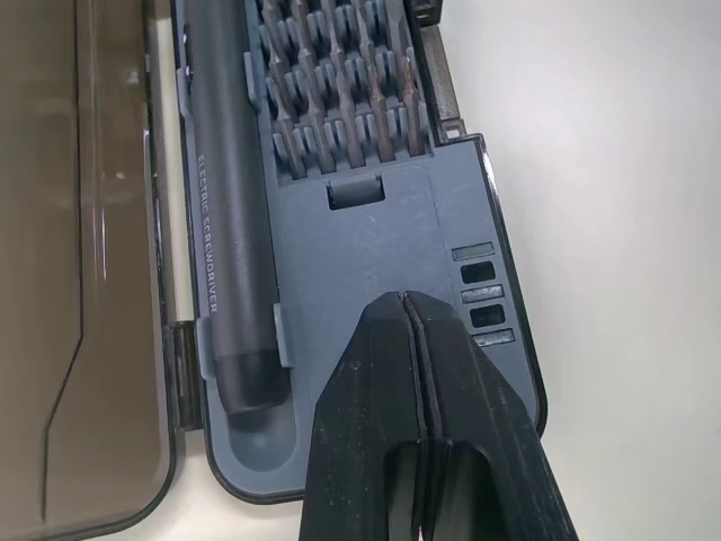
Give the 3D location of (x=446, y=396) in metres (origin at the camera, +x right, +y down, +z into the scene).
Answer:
(0.012, 0.017, 0.062)

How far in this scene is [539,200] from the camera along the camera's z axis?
5.07 inches

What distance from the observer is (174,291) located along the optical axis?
5.30 inches

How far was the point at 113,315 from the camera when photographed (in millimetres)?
134

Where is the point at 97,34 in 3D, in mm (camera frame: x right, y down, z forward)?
(-90, -82, 150)

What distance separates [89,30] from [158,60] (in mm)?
26

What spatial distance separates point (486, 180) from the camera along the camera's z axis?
117mm

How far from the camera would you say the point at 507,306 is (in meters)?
0.110

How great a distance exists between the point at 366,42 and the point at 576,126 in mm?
67

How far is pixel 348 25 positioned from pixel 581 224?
87 mm

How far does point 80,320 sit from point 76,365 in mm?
14

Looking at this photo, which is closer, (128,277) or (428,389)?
(428,389)

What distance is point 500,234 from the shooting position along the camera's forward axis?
11.3 cm

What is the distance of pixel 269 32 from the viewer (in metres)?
0.123

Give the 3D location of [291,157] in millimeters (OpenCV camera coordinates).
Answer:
(-19, -32, 121)

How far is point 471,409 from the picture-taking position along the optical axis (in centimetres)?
6.1

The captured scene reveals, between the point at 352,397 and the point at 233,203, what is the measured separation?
68 millimetres

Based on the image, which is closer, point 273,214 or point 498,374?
point 498,374

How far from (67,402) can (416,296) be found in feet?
0.361

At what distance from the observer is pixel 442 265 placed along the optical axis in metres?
0.112

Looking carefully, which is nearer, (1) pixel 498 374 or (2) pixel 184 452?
(1) pixel 498 374
